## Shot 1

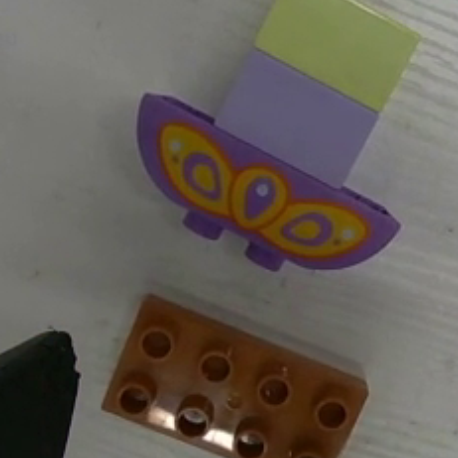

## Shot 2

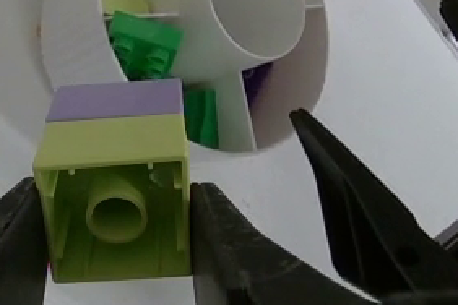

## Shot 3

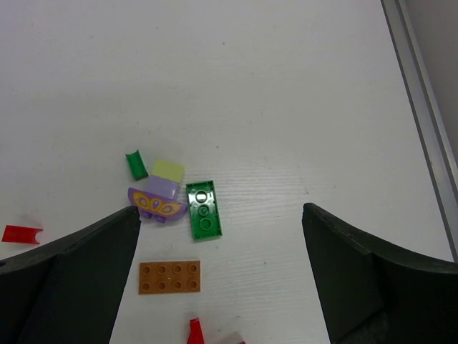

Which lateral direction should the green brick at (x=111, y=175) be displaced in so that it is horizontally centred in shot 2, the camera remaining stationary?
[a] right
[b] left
[a]
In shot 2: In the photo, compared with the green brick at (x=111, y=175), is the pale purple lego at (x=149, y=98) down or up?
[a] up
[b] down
[a]
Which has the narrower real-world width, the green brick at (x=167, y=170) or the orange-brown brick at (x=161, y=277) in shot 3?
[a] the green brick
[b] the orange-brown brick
[a]
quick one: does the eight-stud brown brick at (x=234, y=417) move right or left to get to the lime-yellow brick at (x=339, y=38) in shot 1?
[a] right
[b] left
[a]
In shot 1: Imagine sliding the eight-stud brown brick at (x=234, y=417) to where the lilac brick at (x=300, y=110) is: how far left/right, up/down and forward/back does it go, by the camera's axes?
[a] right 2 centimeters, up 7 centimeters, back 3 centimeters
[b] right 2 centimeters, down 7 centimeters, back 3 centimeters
[a]
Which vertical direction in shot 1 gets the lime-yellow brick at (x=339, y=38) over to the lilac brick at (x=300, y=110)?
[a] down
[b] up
[a]
